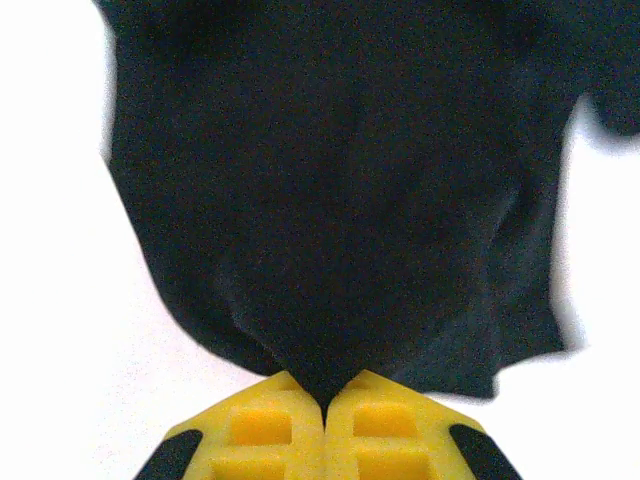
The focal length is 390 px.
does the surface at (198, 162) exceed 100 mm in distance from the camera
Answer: Yes.
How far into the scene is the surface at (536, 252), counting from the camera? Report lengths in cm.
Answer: 18.6 cm.
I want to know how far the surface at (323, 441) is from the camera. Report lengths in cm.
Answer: 6.1 cm.
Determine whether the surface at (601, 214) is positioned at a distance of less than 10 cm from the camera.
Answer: No.
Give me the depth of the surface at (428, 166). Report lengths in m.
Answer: 0.193 m.
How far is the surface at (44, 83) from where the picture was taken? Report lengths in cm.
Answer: 21.9 cm.
